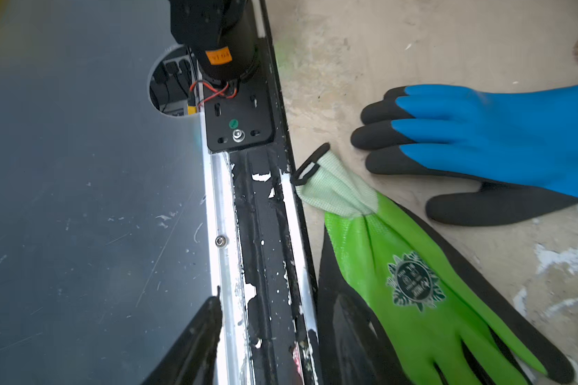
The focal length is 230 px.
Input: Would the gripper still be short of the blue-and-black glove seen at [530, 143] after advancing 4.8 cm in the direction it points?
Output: yes
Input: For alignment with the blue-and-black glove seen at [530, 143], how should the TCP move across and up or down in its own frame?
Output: right: 18.2 cm / up: 3.2 cm
